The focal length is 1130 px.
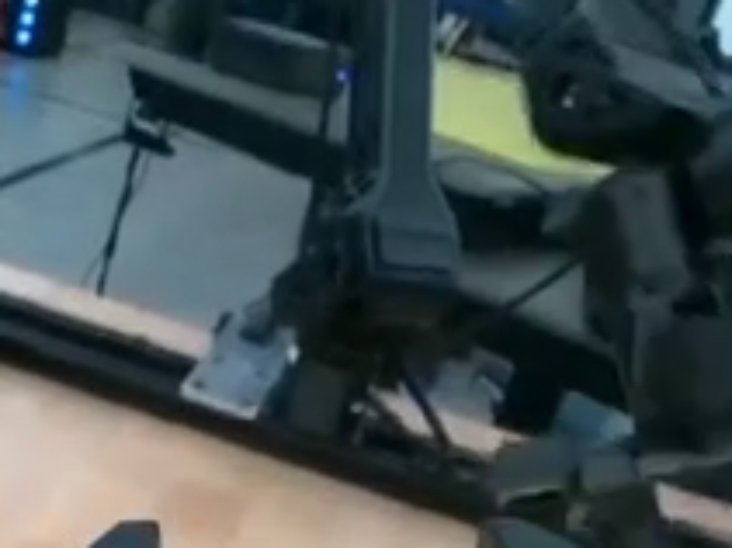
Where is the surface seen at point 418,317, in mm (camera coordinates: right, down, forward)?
(28, 27, 676)

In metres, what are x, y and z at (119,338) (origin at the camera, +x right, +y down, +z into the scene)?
(-0.166, 0.043, 0.740)

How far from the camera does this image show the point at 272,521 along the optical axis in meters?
0.604

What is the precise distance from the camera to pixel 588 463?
1.605 ft

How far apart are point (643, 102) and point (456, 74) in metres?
0.646

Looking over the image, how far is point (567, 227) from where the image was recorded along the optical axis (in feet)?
1.759

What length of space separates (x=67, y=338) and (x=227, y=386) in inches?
4.42

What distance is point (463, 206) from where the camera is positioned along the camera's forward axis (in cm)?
106.8

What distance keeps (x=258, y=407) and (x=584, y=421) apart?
1.136 ft

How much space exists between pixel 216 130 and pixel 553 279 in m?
0.388

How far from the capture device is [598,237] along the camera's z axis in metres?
0.516

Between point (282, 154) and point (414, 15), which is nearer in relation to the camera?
point (414, 15)

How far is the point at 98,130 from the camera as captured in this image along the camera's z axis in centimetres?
509.1

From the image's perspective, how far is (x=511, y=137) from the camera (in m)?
1.156

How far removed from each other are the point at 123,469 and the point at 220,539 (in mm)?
75

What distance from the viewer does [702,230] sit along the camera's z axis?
1.603ft

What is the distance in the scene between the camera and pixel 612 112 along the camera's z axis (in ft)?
1.673

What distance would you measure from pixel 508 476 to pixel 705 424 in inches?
3.21

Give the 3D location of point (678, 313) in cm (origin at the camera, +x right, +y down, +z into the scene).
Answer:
(12.8, 1.8, 49.1)

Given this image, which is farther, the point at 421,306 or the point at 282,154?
the point at 282,154
